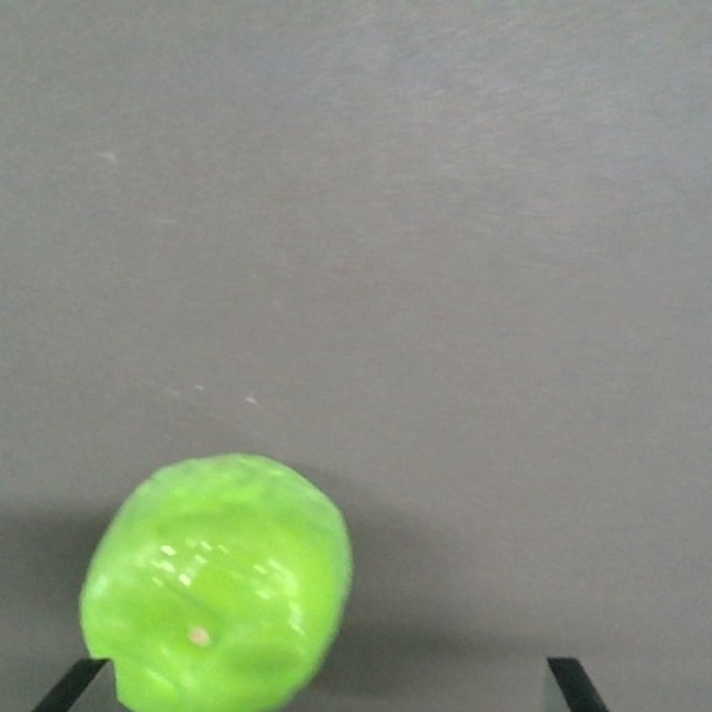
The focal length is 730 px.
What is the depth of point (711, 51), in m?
0.23
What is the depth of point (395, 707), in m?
0.26
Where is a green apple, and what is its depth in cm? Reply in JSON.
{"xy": [217, 591], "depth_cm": 17.8}
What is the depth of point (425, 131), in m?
0.23
